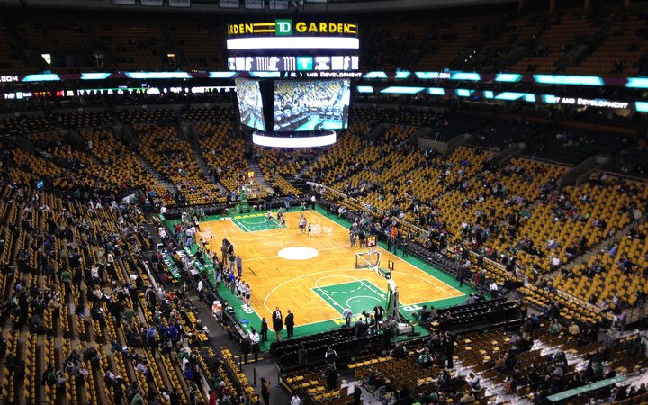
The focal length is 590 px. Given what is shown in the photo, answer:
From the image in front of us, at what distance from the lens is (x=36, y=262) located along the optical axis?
73.9ft

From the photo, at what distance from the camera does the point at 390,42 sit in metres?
52.9

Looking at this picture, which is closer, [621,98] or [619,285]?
[619,285]

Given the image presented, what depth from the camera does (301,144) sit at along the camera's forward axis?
103ft

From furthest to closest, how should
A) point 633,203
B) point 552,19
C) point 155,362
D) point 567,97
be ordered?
point 552,19, point 567,97, point 633,203, point 155,362

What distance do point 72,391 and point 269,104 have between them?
19.2 m

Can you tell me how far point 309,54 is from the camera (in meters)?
29.7

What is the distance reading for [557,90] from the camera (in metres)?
37.3

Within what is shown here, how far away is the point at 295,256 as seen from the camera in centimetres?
3197

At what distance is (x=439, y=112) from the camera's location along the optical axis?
49219mm

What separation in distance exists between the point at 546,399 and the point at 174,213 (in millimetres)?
27929

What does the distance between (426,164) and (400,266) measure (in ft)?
46.6

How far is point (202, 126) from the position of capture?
172 ft

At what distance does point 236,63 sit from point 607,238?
66.3 feet

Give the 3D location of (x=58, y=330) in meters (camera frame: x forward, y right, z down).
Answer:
(17.89, -7.98, 3.86)

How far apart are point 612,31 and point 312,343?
30.1m

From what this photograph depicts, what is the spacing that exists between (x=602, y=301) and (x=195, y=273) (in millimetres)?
17487

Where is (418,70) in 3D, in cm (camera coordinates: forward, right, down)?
(4728, 748, -1049)

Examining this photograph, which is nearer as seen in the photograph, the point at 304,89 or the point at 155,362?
the point at 155,362

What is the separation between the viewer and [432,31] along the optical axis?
52094 millimetres

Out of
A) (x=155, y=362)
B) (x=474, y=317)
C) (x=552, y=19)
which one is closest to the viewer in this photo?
(x=155, y=362)

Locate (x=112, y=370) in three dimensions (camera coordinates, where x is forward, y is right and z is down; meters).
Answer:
(16.38, -5.84, 4.63)

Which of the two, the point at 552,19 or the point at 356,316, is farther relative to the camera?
the point at 552,19
